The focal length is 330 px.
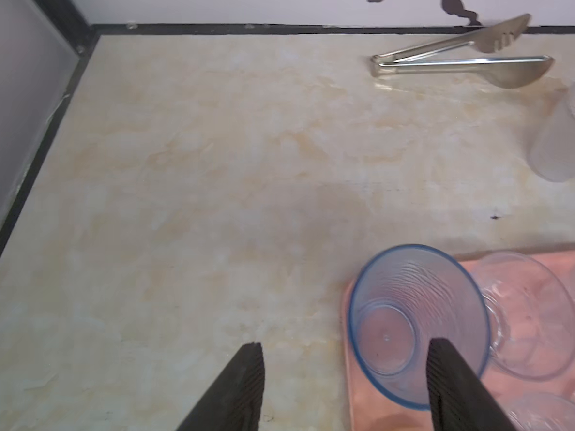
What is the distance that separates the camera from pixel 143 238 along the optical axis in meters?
0.39

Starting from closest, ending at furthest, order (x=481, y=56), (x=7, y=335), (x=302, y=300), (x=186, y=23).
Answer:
(x=302, y=300)
(x=7, y=335)
(x=481, y=56)
(x=186, y=23)

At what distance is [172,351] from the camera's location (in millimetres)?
340

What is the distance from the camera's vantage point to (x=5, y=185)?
1.564ft

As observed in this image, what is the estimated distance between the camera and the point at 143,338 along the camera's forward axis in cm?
34.8

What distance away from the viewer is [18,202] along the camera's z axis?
45.1 cm

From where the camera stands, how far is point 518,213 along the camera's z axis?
33.5cm

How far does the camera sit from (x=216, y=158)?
0.41 metres

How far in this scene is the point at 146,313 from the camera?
0.36m

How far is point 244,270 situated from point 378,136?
22.0 centimetres

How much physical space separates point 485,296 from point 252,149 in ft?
1.00

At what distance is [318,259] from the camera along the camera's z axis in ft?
1.15

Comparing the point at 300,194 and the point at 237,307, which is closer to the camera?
the point at 237,307

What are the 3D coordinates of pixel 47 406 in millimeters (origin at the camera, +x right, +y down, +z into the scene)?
(-200, 150, 340)

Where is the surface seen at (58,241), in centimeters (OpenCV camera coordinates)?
(-23.7, 2.2, 39.8)

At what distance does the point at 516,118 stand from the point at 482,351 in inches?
13.46

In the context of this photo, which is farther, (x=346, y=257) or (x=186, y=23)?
(x=186, y=23)

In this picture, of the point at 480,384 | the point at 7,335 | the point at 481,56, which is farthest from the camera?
the point at 481,56

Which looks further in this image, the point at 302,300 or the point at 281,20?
the point at 281,20

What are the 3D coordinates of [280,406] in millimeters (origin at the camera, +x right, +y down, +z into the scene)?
(-2, 154, 309)

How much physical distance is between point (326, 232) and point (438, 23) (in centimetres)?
39.4

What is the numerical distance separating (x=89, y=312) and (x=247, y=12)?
431 mm

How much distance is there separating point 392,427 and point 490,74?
0.41 meters
